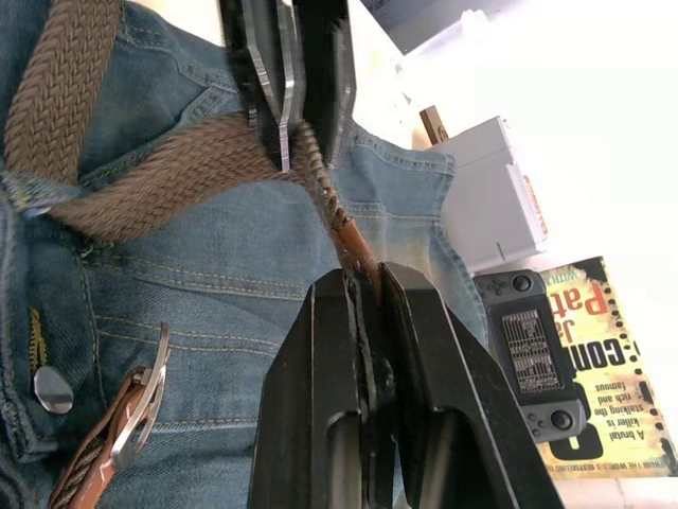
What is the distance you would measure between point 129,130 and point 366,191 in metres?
0.242

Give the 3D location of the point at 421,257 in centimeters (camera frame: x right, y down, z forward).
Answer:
(9.7, 1.1, 47.9)

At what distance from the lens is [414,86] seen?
1.909ft

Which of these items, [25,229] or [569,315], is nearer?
[25,229]

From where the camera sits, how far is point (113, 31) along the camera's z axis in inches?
7.55

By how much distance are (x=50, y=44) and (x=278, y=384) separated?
0.172 meters

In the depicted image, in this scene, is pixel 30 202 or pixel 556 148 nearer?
pixel 30 202

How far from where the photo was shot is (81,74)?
17.0cm

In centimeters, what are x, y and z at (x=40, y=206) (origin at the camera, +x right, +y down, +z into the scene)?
(-10.4, -1.4, 14.4)

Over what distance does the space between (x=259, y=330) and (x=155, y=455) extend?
8.2cm

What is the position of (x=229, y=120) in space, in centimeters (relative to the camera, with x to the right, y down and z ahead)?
(-3.7, -4.3, 14.1)

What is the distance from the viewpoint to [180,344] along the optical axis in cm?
18.9

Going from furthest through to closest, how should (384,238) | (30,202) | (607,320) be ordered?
(607,320)
(384,238)
(30,202)

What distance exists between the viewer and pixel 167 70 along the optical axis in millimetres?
245

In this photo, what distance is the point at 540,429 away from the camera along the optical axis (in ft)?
1.730

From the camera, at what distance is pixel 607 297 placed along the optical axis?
56.9cm

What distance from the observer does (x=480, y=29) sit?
54.8cm

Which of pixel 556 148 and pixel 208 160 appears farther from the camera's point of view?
pixel 556 148

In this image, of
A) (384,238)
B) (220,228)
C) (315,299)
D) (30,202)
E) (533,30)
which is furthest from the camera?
(533,30)

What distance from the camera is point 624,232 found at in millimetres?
589

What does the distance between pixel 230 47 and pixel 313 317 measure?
10.1cm

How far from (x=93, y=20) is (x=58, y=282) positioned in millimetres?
114

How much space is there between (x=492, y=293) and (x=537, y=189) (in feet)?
0.632
